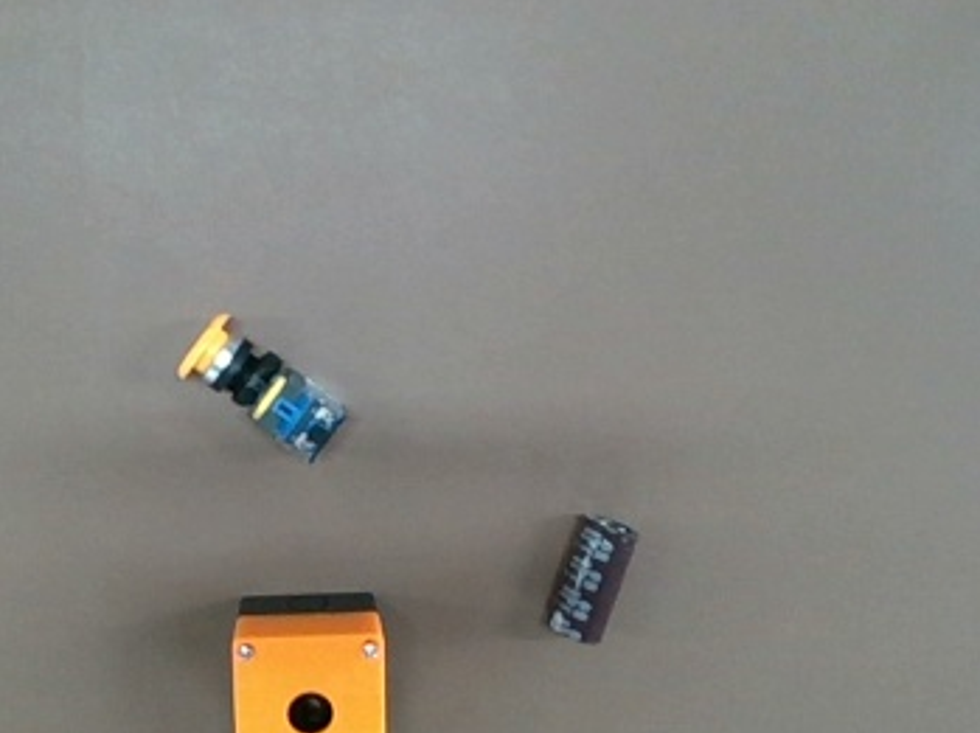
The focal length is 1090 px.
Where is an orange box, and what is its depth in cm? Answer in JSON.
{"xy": [307, 652], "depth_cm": 51.4}
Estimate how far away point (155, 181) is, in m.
0.535
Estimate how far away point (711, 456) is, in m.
0.571
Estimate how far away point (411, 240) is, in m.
0.546
